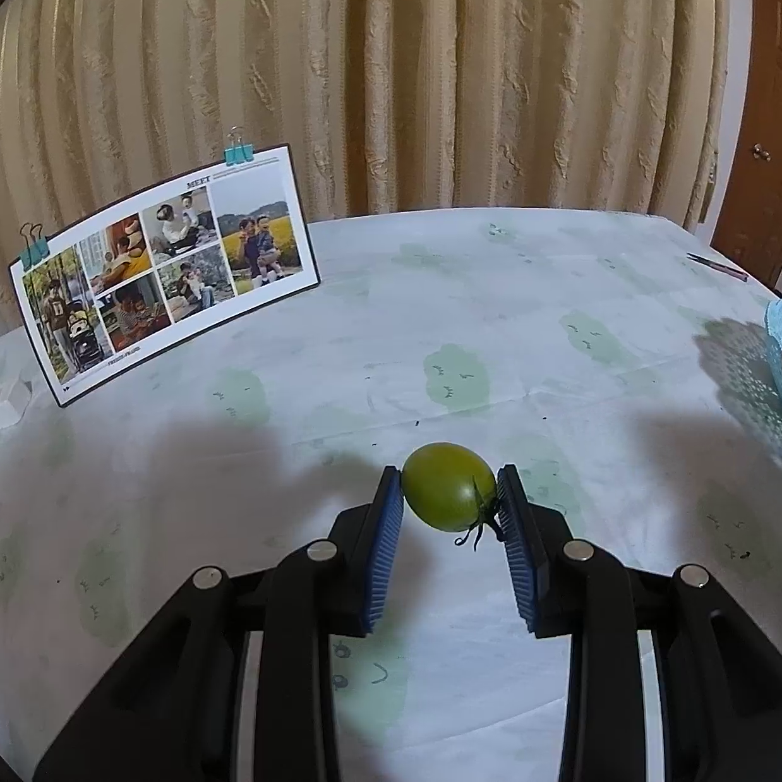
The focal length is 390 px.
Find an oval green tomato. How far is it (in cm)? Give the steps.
Location: (448, 484)
Edge pixels: (412, 453), (479, 513)
Apparent size = sqrt((479 - 412)^2 + (513 - 453)^2) = 90 px
Actual size ≈ 2.7 cm
Depth = focal length * actual size / apparent size = 390 * 2.7 / 90 = 11.7 cm
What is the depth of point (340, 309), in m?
0.323
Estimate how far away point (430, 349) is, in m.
0.287
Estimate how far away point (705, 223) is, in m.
1.265
